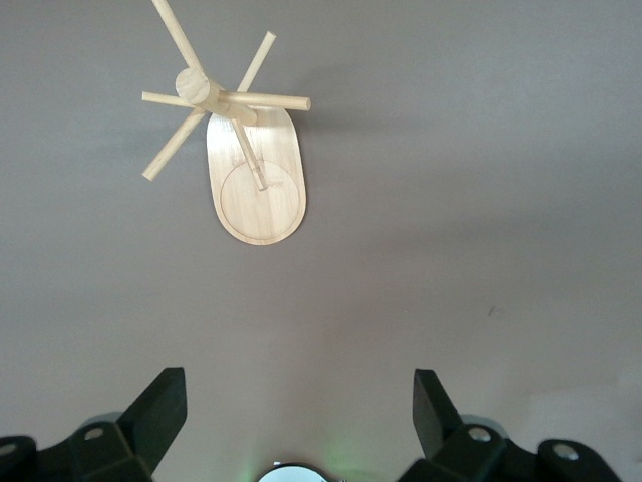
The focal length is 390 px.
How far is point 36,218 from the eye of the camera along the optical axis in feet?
1.895

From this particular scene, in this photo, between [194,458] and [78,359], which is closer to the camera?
[78,359]

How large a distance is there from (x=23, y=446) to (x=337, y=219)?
20.56 inches

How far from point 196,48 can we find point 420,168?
364mm

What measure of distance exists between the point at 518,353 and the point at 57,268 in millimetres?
772

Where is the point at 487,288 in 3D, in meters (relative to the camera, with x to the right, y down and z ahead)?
(0.271, 0.072, 0.644)

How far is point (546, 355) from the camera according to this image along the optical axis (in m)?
0.680

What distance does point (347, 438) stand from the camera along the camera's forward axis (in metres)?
0.700

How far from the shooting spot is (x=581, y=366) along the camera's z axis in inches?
27.08

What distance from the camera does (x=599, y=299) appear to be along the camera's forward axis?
0.659m

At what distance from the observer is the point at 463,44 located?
552 millimetres

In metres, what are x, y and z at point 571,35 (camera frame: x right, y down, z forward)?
(0.356, -0.302, 0.555)

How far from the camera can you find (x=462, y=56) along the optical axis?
1.823ft

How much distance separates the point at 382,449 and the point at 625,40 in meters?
0.761

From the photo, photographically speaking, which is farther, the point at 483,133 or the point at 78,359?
the point at 78,359

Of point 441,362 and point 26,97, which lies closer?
point 26,97

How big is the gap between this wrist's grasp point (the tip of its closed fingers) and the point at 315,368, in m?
0.519

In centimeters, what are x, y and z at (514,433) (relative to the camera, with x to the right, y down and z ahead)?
(35.3, 34.9, 71.6)

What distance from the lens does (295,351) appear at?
65.3 centimetres

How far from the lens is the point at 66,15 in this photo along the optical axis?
0.517 meters

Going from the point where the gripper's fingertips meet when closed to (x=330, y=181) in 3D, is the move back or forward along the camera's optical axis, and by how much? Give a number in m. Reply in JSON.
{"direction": "forward", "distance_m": 0.424}

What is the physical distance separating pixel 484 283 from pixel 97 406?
685mm

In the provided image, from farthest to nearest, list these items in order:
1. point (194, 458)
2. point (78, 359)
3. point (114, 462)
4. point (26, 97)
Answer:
point (194, 458) > point (78, 359) > point (26, 97) > point (114, 462)

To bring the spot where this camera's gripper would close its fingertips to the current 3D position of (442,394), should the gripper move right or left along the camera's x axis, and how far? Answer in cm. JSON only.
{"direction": "right", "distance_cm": 5.0}

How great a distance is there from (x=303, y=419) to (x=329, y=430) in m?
0.053

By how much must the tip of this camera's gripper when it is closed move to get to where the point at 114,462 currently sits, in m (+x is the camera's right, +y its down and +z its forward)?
(-0.037, -0.013, -0.076)

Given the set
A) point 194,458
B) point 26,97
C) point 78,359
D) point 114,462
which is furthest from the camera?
point 194,458
